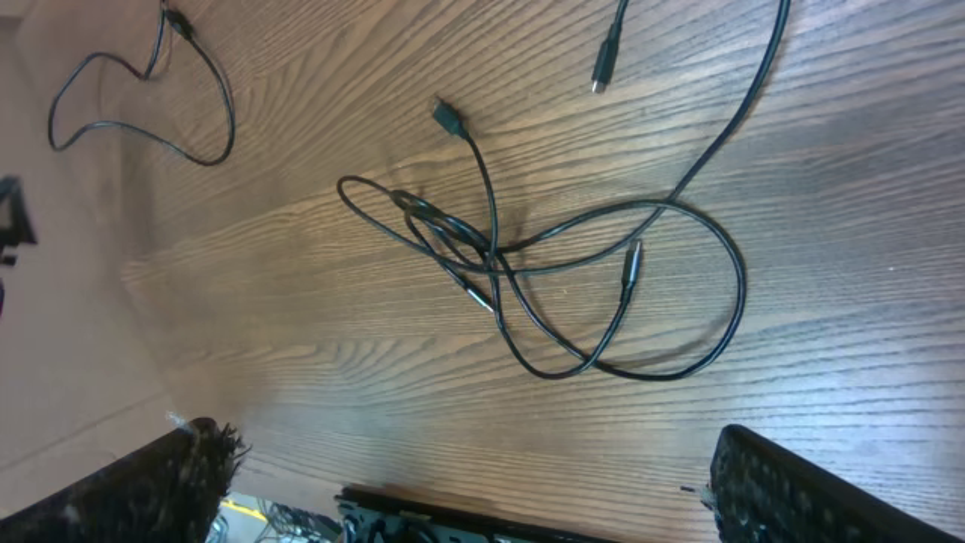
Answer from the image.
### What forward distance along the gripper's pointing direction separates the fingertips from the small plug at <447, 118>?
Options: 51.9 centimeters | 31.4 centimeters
31.4 centimeters

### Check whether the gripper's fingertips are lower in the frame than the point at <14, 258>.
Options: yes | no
yes

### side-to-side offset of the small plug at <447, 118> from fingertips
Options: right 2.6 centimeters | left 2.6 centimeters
left 2.6 centimeters

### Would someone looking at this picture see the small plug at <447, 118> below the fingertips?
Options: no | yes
no

